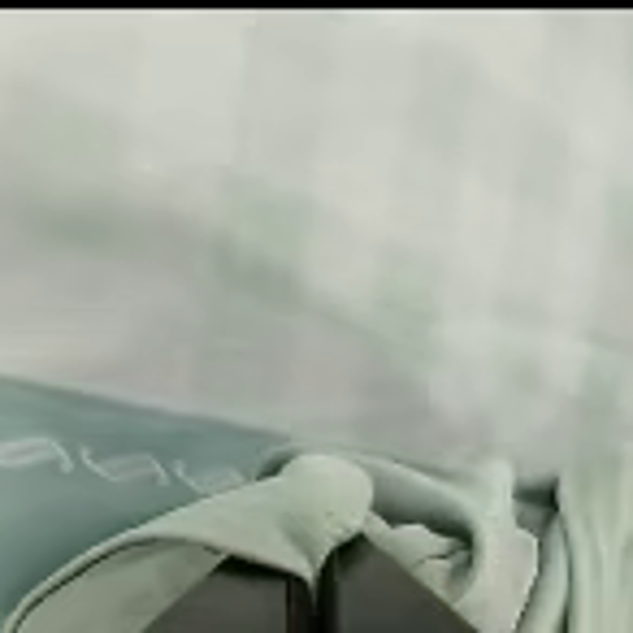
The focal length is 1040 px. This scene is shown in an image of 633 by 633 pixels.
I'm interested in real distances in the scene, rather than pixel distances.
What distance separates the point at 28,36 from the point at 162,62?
0.144 ft

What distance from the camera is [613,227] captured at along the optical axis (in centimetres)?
50.3

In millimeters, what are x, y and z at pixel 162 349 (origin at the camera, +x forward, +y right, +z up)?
(311, -46, -10)

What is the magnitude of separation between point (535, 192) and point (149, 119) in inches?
8.01

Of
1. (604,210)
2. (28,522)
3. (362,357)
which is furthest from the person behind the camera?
(604,210)

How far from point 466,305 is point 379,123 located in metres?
0.085

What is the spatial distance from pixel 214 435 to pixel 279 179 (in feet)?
0.285

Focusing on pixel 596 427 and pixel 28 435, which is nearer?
pixel 28 435

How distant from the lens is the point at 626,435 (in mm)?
520

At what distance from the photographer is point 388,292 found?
0.385 meters

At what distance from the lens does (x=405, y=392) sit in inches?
15.47

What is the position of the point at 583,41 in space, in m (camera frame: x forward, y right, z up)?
(0.479, 0.120, 0.124)

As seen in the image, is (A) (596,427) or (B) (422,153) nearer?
(B) (422,153)

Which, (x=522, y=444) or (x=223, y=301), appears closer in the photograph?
(x=223, y=301)

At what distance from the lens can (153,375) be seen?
308 mm

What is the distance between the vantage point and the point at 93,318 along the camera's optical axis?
293 mm

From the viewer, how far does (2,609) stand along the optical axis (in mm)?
271

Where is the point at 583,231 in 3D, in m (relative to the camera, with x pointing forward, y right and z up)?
(0.483, 0.123, 0.039)

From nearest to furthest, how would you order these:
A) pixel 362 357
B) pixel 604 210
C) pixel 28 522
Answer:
pixel 28 522, pixel 362 357, pixel 604 210

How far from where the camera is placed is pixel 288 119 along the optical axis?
0.348 metres

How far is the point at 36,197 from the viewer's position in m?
0.282

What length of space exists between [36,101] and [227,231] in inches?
2.87

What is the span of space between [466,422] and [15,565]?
20.5cm
